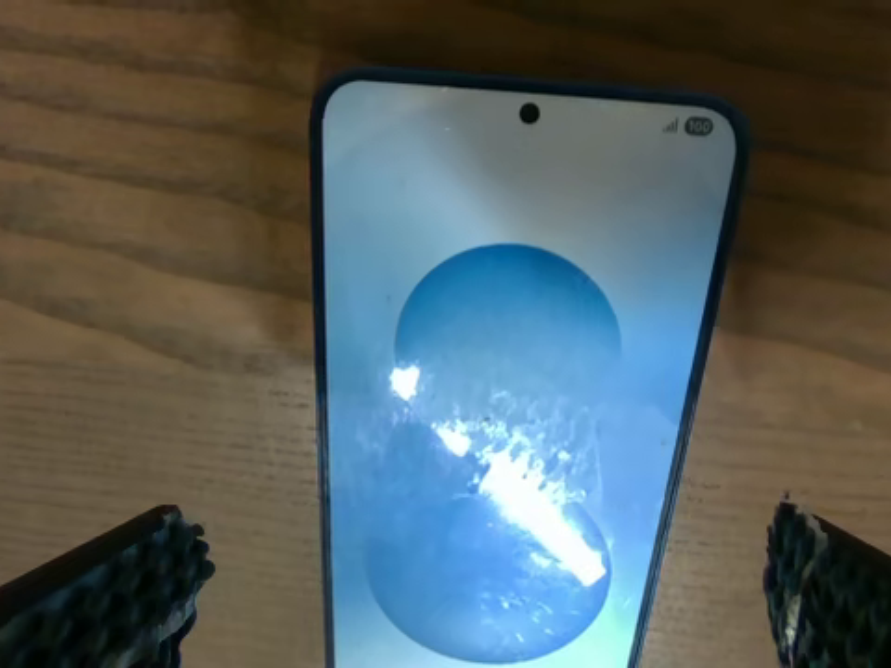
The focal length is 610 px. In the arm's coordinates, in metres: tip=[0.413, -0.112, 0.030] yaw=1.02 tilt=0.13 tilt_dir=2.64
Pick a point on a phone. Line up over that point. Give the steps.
Phone: pixel (511, 372)
Spot straight below the gripper: (483, 452)
Error right in the picture ≈ 0.005 m
Error up in the picture ≈ 0.018 m
Picture right, in the arm's axes = (cos(yaw), sin(yaw)) = (cos(1.02), sin(1.02)) = (0.523, 0.852)
Picture up, in the arm's axes = (-sin(yaw), cos(yaw)) = (-0.852, 0.523)
Move = error right * picture right + error up * picture up = 0.005 * (0.523, 0.852) + 0.018 * (-0.852, 0.523) = (-0.013, 0.014) m
Target = tip + move = (0.413, -0.112) + (-0.013, 0.014) = (0.400, -0.098) m
Distance to move = sqrt((-0.013)^2 + 0.014^2) = 0.019 m
Lined up before the move (within 0.02 m)? 0.019 < 0.02, so yes
